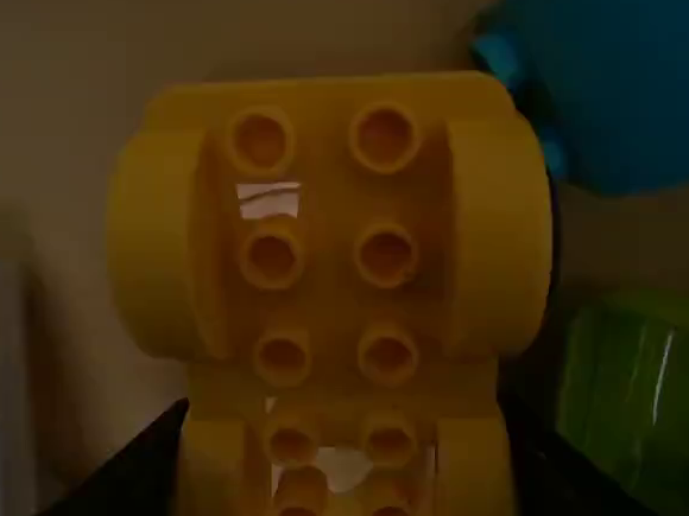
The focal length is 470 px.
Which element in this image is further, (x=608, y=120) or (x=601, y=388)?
(x=601, y=388)

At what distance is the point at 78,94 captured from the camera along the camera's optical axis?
0.080 metres

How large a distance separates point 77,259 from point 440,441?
0.246ft

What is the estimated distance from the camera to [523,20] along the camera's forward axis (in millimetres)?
65

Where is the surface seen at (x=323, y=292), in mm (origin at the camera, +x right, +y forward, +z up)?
(-3, 65, -5)

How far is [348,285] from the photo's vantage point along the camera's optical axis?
0.211 feet

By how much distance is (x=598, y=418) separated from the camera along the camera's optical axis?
0.084 m

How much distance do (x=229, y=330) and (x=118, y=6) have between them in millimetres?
56

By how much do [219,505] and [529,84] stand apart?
0.253 feet

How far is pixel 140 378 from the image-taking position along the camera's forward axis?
99mm

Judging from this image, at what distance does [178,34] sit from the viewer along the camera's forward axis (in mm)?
76

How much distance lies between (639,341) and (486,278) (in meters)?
0.042

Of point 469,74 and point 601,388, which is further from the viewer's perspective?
point 601,388

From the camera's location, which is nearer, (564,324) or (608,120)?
(608,120)

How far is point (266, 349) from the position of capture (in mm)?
66

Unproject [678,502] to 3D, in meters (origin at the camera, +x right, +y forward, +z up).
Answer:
(0.055, 0.076, -0.040)

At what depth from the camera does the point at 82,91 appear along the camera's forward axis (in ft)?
0.261

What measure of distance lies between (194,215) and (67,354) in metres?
0.063

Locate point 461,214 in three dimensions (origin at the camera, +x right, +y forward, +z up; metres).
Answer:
(0.013, 0.053, 0.005)

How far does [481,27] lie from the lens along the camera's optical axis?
2.97 inches
